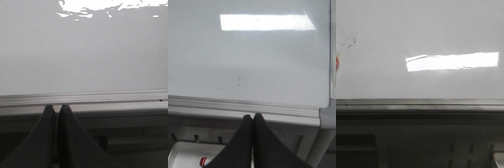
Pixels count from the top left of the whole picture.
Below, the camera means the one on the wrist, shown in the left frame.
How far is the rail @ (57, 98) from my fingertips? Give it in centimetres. 7 centimetres.
